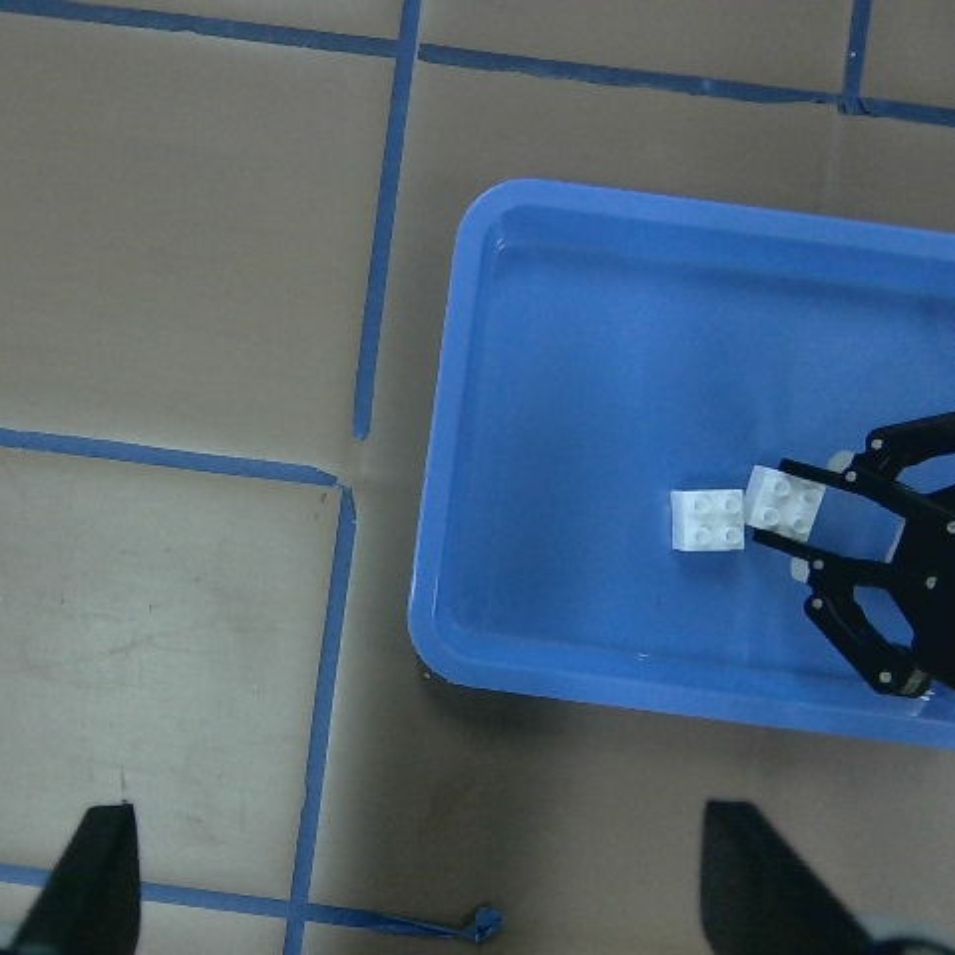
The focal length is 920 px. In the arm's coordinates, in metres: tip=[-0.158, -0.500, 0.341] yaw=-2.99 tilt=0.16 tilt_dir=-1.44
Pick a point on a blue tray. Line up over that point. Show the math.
Blue tray: pixel (647, 347)
Spot straight below the gripper: (381, 614)
Offset right in the image ≈ 0.149 m
Offset up in the image ≈ 0.144 m
Image right, in the arm's axes = (cos(yaw), sin(yaw)) = (cos(-2.99), sin(-2.99)) = (-0.989, -0.151)
Image up, in the arm's axes = (-sin(yaw), cos(yaw)) = (0.151, -0.989)
Move = offset right * image right + offset up * image up = 0.149 * (-0.989, -0.151) + 0.144 * (0.151, -0.989) = (-0.126, -0.165) m
New position = tip + move = (-0.158, -0.500) + (-0.126, -0.165) = (-0.284, -0.665) m
Length of the move = sqrt((-0.126)^2 + (-0.165)^2) = 0.208 m
Lined up before moving (within 0.02 m)? 0.208 >= 0.02, so no
